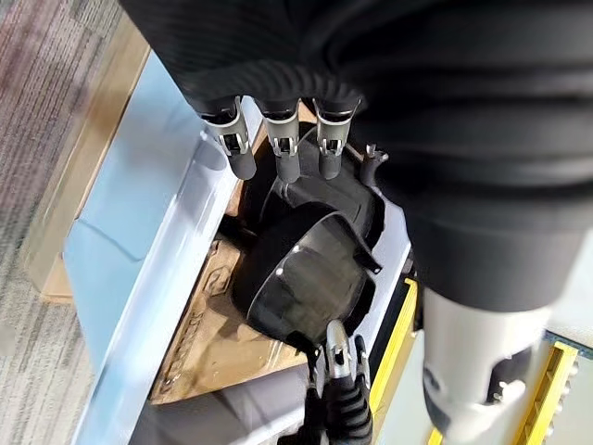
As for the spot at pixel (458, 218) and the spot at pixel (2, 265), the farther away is the spot at pixel (2, 265).
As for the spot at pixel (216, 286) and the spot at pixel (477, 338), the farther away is the spot at pixel (216, 286).
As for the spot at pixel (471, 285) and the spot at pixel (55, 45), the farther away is the spot at pixel (55, 45).
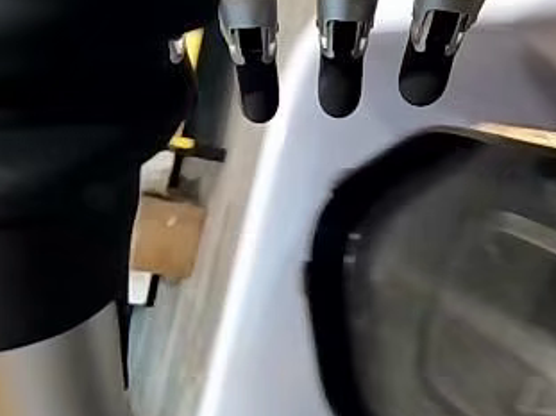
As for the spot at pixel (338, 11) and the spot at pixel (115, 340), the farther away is the spot at pixel (338, 11).
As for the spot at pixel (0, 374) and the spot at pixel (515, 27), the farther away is the spot at pixel (515, 27).
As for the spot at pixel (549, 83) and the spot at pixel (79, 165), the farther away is the spot at pixel (549, 83).
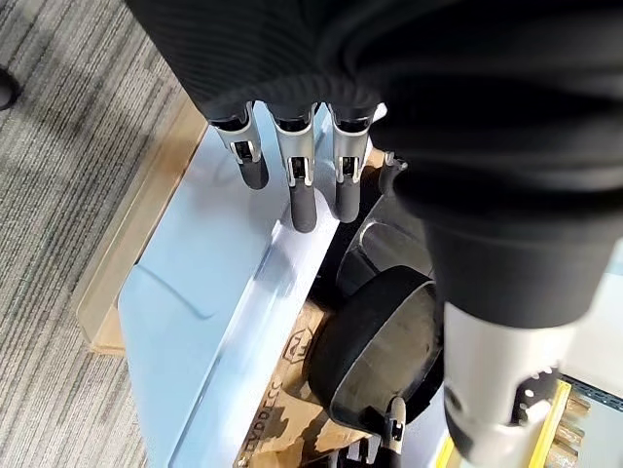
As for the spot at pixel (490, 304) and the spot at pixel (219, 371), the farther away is the spot at pixel (219, 371).
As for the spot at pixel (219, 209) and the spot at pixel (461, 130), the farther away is the spot at pixel (219, 209).
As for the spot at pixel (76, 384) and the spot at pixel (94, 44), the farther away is the spot at pixel (76, 384).
